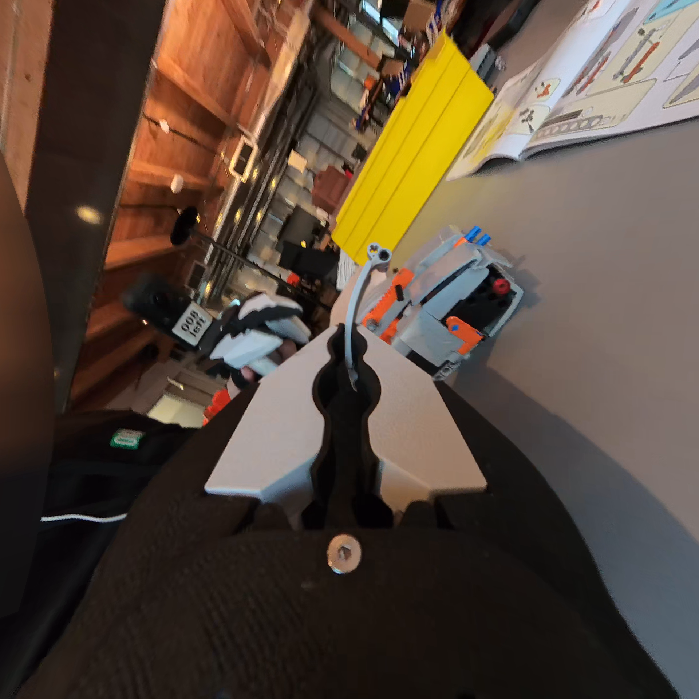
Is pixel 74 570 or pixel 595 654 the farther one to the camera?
pixel 74 570

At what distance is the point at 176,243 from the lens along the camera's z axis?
8.927 ft

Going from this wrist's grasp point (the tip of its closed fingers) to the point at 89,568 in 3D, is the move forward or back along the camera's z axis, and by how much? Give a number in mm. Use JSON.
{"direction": "forward", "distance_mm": 85}

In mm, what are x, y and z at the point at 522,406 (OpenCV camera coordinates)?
(83, 28, 142)

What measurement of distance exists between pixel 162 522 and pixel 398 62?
5.079 meters

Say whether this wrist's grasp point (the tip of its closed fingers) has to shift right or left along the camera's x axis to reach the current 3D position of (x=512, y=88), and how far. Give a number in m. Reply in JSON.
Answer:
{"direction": "right", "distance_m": 0.195}

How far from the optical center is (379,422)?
0.080m

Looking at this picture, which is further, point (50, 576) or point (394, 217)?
point (394, 217)

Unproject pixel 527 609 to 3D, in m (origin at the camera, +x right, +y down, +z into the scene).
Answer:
(0.027, 0.039, 0.044)

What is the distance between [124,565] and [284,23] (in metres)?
7.483

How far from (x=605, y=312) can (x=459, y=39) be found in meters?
3.674

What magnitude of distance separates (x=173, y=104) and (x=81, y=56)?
2592 millimetres

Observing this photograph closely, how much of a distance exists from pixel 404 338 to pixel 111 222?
350.3 centimetres

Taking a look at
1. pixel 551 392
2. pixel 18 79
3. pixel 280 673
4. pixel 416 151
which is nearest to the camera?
pixel 280 673

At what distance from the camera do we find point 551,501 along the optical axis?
0.062 meters

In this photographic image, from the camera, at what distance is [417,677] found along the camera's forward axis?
0.038 m

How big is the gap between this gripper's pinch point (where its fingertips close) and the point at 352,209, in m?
0.363

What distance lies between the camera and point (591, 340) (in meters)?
0.127

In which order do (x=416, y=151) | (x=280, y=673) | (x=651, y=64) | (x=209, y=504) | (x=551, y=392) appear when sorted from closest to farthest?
(x=280, y=673)
(x=209, y=504)
(x=551, y=392)
(x=651, y=64)
(x=416, y=151)

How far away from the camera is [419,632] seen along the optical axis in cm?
4.2

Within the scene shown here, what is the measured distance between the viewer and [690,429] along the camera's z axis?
8.8 cm

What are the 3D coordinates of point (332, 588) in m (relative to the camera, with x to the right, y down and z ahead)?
(-0.003, 0.038, 0.046)

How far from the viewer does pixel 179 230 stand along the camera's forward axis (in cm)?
263.6

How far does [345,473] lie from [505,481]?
17.8 cm

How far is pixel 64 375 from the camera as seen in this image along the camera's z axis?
11.597ft

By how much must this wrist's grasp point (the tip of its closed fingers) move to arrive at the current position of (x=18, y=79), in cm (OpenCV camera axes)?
(-231.5, -187.8, 190.1)

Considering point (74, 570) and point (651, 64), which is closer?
point (651, 64)
